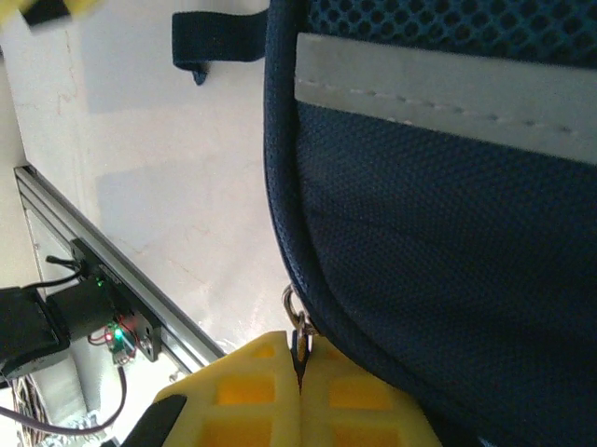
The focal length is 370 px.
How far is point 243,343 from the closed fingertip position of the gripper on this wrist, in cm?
21.5

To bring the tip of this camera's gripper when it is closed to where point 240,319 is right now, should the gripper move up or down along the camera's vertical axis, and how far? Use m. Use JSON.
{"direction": "down", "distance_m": 0.043}

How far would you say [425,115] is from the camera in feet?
0.234

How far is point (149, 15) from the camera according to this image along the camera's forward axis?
0.242m

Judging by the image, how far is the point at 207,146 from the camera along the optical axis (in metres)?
0.245

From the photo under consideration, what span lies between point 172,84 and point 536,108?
0.781 feet

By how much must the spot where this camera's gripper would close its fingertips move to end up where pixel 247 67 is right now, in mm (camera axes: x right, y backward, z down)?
(-28, -107, -119)

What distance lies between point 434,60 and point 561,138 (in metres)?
0.026

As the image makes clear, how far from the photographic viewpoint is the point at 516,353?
2.67 inches

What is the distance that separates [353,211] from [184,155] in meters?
0.211

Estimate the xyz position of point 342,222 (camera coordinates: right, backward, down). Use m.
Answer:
(0.011, -0.084, 0.000)

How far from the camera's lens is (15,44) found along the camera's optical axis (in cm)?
41.5

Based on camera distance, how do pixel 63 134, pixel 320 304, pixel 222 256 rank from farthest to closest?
pixel 63 134 > pixel 222 256 > pixel 320 304

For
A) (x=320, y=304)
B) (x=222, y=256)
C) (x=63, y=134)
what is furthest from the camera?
(x=63, y=134)

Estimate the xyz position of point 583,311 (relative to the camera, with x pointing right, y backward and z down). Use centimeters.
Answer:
(5.4, -6.8, 1.7)

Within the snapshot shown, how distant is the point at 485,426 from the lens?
0.213ft

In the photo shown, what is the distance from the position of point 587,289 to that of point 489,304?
17 mm

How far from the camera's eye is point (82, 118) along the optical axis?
360mm

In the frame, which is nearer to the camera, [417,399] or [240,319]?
[417,399]

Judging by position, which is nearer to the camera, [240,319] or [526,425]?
[526,425]

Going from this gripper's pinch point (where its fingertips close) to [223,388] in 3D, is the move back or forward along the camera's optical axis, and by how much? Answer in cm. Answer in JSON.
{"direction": "back", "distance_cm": 2.5}

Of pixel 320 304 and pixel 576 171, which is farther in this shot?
pixel 320 304

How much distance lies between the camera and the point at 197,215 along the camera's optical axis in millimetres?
280

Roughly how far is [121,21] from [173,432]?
29.7cm

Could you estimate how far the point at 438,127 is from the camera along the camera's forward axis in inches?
2.78

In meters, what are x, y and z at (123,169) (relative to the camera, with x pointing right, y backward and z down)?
(-0.159, -0.336, -0.048)
